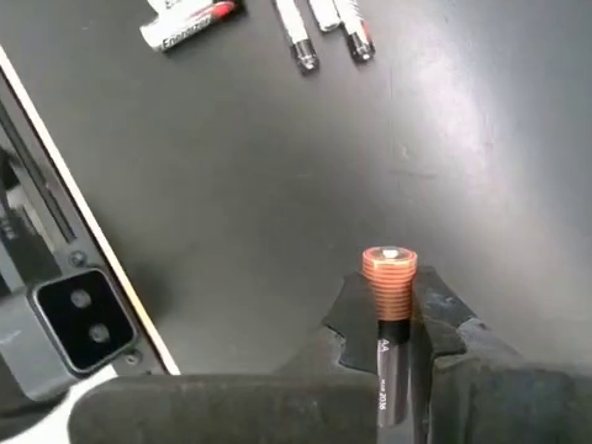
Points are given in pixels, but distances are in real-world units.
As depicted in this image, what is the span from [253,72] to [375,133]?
69 millimetres

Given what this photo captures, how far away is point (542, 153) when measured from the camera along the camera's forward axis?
185 mm

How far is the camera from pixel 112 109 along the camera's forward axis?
216mm

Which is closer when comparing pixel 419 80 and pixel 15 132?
pixel 419 80

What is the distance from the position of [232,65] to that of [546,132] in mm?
159

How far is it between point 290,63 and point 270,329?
0.447ft

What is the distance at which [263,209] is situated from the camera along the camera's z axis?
0.207 m

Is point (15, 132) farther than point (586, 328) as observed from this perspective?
Yes

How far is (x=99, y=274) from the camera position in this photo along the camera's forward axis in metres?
0.204

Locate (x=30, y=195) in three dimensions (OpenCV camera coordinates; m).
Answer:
(-0.138, -0.014, 0.219)

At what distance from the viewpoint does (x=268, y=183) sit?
0.206 meters

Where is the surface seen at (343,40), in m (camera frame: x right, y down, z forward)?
(0.024, -0.090, 0.196)

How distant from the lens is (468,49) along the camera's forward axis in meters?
0.187

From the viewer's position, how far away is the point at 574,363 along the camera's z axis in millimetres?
190

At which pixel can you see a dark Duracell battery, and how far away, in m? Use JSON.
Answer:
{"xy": [387, 323], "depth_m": 0.088}

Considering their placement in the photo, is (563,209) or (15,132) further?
(15,132)

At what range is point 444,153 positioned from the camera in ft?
0.630

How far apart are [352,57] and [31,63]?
168 millimetres
